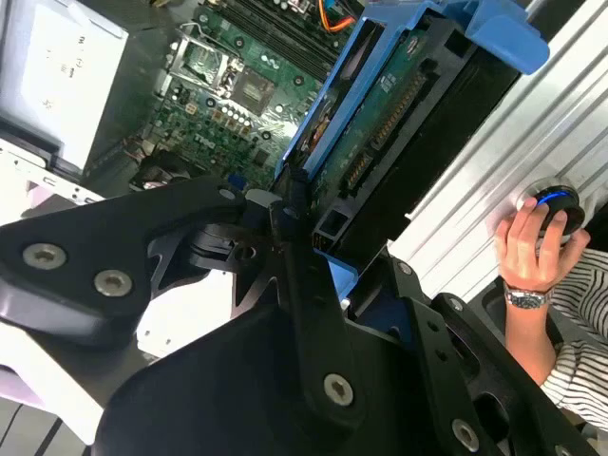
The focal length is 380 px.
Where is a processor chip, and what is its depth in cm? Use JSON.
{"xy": [254, 90], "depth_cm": 43.0}
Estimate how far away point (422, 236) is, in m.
0.547
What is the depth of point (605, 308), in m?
0.687
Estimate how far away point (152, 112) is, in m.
0.447
